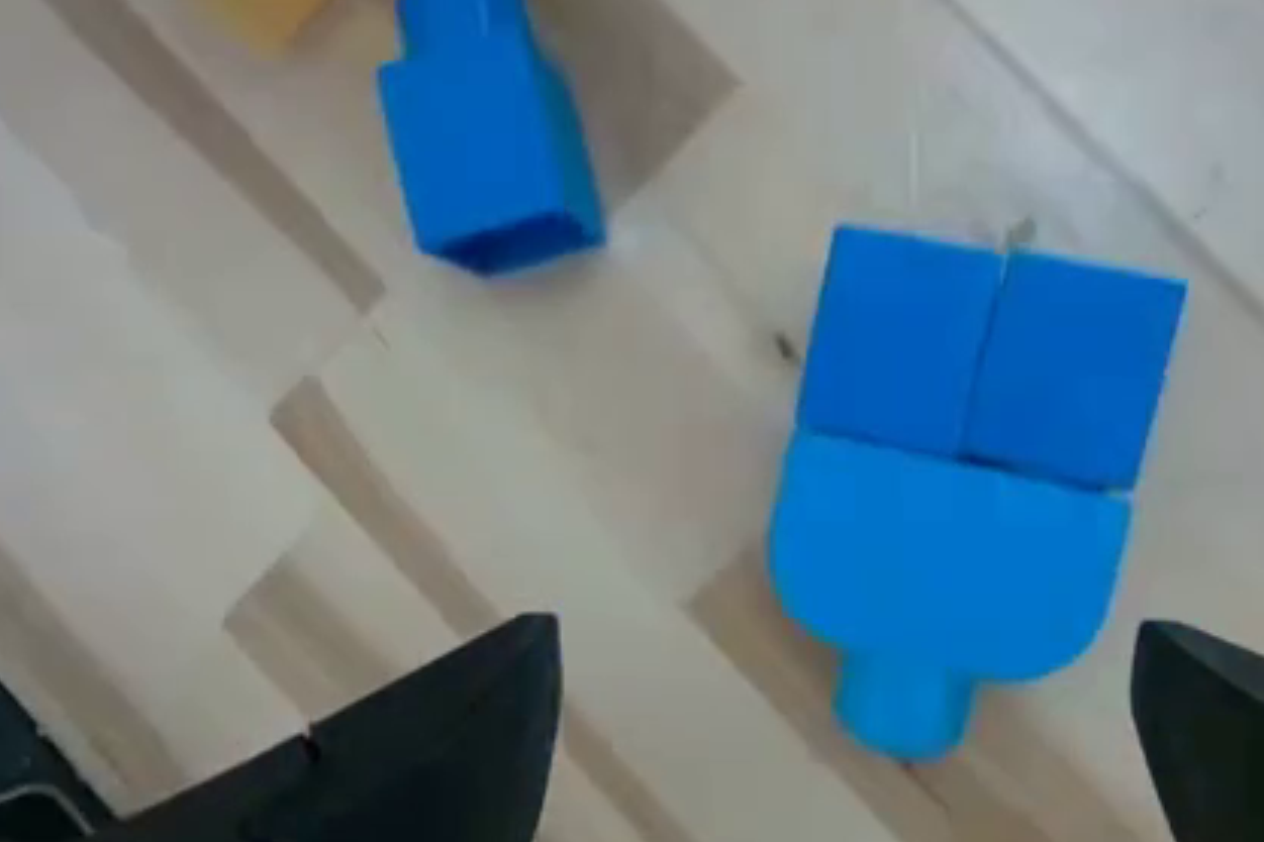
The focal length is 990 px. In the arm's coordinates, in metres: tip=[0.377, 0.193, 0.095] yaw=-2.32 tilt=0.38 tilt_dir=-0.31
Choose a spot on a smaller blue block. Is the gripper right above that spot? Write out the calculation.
Smaller blue block: at (486, 149)
Spot straight below the gripper: (882, 586)
Offset right in the picture ≈ -0.077 m
Offset up in the picture ≈ 0.083 m
Picture right, in the arm's axes = (cos(yaw), sin(yaw)) = (cos(-2.32), sin(-2.32)) = (-0.681, -0.732)
Picture up, in the arm's axes = (-sin(yaw), cos(yaw)) = (0.732, -0.681)
Move = offset right × picture right + offset up × picture up = -0.077 × (-0.681, -0.732) + 0.083 × (0.732, -0.681) = (0.113, 0.000) m
New position = tip + move = (0.377, 0.193) + (0.113, 0.000) = (0.490, 0.193) m
Distance to move = √(0.113² + 0.000²) = 0.113 m
Lined up (within 0.02 m)? 0.113 ≥ 0.02, so no
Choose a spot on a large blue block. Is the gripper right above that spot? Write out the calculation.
Large blue block: at (968, 470)
Spot straight below the gripper: (882, 586)
Offset right in the picture ≈ 0.015 m
Offset up in the picture ≈ 0.021 m
Picture right, in the arm's axes = (cos(yaw), sin(yaw)) = (cos(-2.32), sin(-2.32)) = (-0.681, -0.732)
Picture up, in the arm's axes = (-sin(yaw), cos(yaw)) = (0.732, -0.681)
Move = offset right × picture right + offset up × picture up = 0.015 × (-0.681, -0.732) + 0.021 × (0.732, -0.681) = (0.005, -0.025) m
New position = tip + move = (0.377, 0.193) + (0.005, -0.025) = (0.382, 0.168) m
Distance to move = √(0.005² + (-0.025)²) = 0.025 m
Lined up (within 0.02 m)? 0.025 ≥ 0.02, so no
